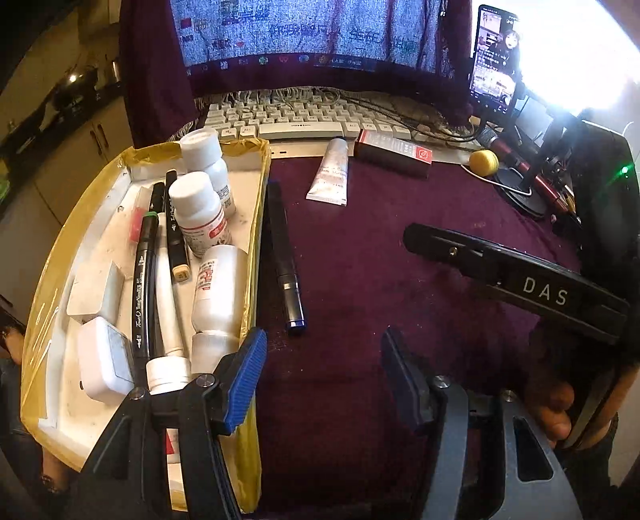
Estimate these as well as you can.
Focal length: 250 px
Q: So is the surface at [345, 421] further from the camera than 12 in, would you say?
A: No.
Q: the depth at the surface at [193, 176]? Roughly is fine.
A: 14 cm.
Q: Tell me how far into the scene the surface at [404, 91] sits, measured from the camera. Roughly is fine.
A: 31 cm.
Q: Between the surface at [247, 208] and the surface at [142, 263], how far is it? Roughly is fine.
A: 11 cm.
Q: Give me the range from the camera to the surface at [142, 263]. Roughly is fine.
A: 14 cm.
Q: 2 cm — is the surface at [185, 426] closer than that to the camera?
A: No.
